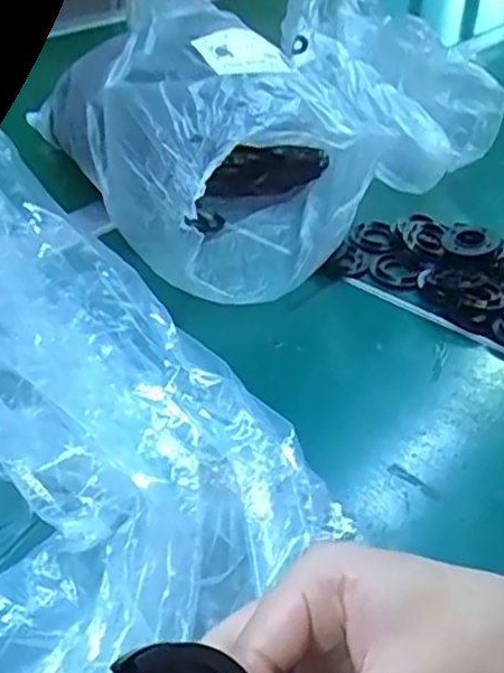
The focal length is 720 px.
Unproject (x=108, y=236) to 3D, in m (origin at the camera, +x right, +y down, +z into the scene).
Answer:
(-0.111, -0.077, 0.568)

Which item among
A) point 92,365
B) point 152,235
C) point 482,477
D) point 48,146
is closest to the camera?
point 92,365

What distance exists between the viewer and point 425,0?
2.62m

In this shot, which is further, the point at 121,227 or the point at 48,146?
the point at 48,146

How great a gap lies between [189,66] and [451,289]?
0.25 meters

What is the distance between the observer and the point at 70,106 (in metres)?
0.62

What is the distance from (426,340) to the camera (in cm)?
49.3

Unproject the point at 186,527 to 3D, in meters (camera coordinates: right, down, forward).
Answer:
(-0.028, 0.083, 0.309)

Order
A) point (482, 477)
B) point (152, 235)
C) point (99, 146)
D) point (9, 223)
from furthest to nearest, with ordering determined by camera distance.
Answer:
point (99, 146), point (152, 235), point (9, 223), point (482, 477)

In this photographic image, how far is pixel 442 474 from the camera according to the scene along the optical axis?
397mm

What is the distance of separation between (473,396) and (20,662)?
11.80 inches

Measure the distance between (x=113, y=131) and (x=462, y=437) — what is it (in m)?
0.33

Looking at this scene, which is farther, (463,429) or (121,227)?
(121,227)

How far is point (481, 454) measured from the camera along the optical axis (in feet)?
1.35

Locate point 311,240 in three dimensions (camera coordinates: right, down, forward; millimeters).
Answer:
(46, -73, 546)

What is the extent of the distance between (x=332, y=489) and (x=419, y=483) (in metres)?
0.05

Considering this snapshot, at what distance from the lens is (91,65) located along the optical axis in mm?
601

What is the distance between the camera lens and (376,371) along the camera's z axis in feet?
1.53

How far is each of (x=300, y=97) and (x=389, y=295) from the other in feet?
0.51

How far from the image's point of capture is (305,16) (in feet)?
2.35

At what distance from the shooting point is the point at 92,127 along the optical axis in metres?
0.57

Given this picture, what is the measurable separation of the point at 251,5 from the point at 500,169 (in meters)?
0.37
